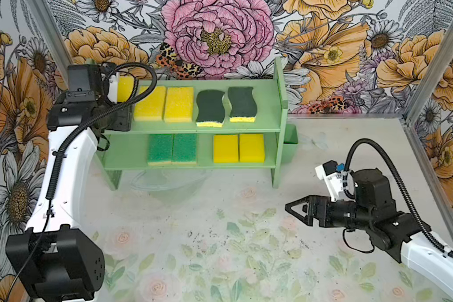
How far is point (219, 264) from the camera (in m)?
0.891
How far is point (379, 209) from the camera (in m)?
0.637
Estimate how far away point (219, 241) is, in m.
0.930
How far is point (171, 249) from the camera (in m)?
0.924
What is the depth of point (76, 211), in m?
0.482
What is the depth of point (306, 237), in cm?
94.6
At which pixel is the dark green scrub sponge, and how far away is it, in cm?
(243, 110), 84.6 cm
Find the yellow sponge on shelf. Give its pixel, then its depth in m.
(251, 146), 0.962 m
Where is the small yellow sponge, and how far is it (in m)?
(225, 146), 0.960 m
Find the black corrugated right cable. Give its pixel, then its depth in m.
(349, 166), 0.737 m
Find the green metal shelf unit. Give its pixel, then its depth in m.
(181, 125), 0.834 m
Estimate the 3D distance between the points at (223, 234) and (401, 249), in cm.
49.2
